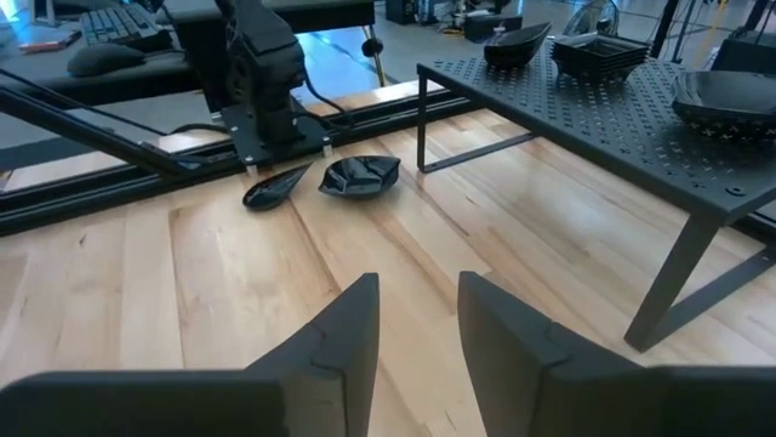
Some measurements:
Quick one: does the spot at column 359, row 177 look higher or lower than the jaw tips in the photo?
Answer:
higher
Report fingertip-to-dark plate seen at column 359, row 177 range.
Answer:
36.1 cm
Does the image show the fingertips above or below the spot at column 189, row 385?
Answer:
above
